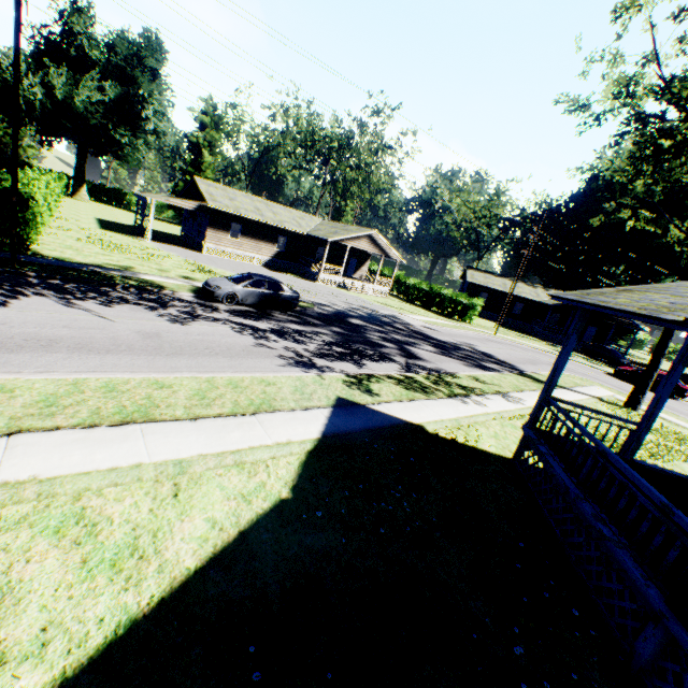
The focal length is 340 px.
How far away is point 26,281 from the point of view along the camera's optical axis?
487 inches

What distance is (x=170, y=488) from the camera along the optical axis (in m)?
5.32

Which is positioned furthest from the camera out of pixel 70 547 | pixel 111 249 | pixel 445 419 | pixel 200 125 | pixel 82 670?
pixel 200 125

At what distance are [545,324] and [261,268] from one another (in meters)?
35.8

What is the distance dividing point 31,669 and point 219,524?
2171 millimetres

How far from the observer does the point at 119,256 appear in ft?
68.8

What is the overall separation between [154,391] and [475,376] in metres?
13.8

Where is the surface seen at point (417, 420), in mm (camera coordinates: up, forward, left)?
(-2220, 9938, -2127)

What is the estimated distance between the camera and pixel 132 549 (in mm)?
4266

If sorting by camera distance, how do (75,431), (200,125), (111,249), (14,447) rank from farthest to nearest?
(200,125)
(111,249)
(75,431)
(14,447)

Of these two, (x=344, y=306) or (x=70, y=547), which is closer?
(x=70, y=547)

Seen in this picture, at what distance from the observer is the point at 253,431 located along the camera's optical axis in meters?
7.19

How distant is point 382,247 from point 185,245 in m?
20.6

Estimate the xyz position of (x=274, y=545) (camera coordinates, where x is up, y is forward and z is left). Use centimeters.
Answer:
(-285, 487, 98)

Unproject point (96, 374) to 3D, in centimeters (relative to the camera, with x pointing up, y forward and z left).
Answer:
(-68, 760, 547)

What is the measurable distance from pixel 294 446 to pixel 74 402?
421cm

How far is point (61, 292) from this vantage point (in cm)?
1220

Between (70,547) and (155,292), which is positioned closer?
(70,547)

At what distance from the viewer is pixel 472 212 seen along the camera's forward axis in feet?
198

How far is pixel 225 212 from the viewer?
32.3 m

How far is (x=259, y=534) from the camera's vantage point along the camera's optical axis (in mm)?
4969

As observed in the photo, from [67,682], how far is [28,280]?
14.2 m

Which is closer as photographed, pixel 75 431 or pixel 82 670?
pixel 82 670
